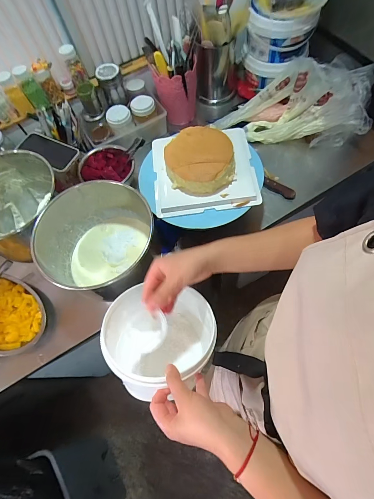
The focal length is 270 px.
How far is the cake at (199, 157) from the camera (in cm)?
62.2
